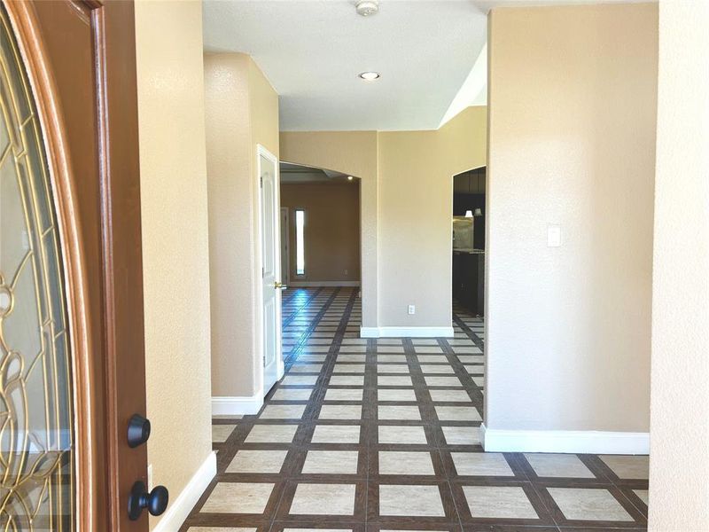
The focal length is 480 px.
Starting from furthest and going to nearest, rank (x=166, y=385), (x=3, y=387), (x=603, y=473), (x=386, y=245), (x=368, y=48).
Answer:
(x=386, y=245) → (x=368, y=48) → (x=603, y=473) → (x=166, y=385) → (x=3, y=387)

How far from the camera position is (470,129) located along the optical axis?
6.28 metres

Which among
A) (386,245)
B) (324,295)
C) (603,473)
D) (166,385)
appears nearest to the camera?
(166,385)

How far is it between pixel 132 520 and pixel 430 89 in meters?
4.25

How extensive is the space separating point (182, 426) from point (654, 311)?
2014mm

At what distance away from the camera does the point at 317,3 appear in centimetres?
271

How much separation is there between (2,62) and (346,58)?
3.26m

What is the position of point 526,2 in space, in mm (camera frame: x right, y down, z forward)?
(990, -1515, 2766)

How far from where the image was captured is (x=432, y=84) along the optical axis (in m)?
4.24

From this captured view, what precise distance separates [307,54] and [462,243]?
9357 mm

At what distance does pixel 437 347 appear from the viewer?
5898 mm

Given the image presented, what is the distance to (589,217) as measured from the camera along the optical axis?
9.55 feet

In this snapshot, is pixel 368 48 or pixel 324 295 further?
pixel 324 295

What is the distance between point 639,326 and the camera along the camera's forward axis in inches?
116

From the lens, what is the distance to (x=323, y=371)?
4.93 metres

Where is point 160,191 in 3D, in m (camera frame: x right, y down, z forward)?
(-0.81, -0.31, 2.02)

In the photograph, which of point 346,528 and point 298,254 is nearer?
point 346,528

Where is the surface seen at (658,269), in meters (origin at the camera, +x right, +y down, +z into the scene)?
(0.64, 0.01, 1.02)

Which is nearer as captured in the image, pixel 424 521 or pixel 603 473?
pixel 424 521

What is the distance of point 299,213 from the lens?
42.8ft

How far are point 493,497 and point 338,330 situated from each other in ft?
15.5

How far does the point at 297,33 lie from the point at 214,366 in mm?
2444

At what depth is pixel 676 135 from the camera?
3.12ft
